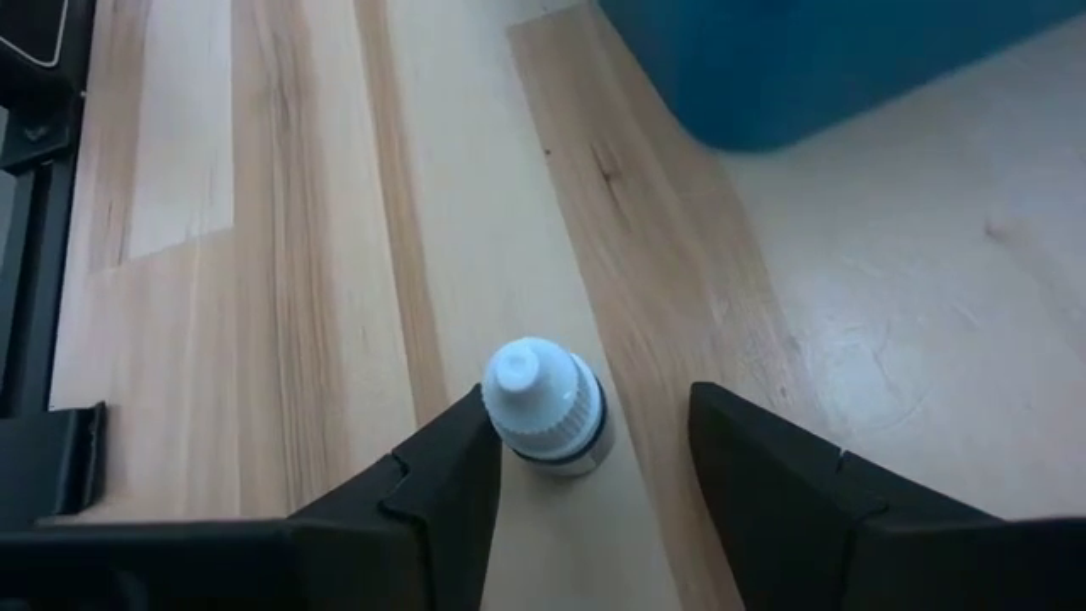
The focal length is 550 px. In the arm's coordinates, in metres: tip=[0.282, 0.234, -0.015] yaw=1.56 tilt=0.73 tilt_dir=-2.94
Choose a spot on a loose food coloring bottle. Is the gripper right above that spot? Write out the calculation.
Loose food coloring bottle: at (543, 408)
Spot straight below the gripper: (597, 402)
Error right in the image ~ -0.004 m
Error up in the image ~ -0.007 m
Image right, in the arm's axes = (cos(yaw), sin(yaw)) = (cos(1.56), sin(1.56)) = (0.011, 1.000)
Image up, in the arm's axes = (-sin(yaw), cos(yaw)) = (-1.000, 0.011)
Move = error right * image right + error up * image up = -0.004 * (0.011, 1.000) + (-0.007) * (-1.000, 0.011) = (0.007, -0.004) m
Goal = tip + move = (0.282, 0.234) + (0.007, -0.004) = (0.289, 0.230) m
Distance to move = sqrt(0.007**2 + (-0.004)**2) = 0.008 m
Lined up (within 0.02 m)? 0.008 < 0.02, so yes
